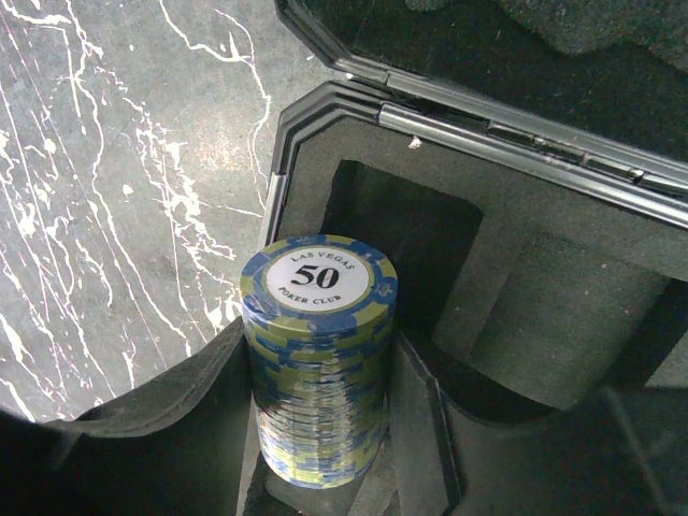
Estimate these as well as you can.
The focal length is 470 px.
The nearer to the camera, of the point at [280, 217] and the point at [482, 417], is the point at [482, 417].
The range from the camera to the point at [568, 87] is 9.7 cm.
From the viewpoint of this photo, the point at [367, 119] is 11.5 cm away.
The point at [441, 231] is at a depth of 13.8 cm.
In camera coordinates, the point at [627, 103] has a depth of 9.5 cm.
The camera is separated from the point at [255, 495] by 20.0 cm.
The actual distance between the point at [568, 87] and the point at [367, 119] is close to 4.4 cm.
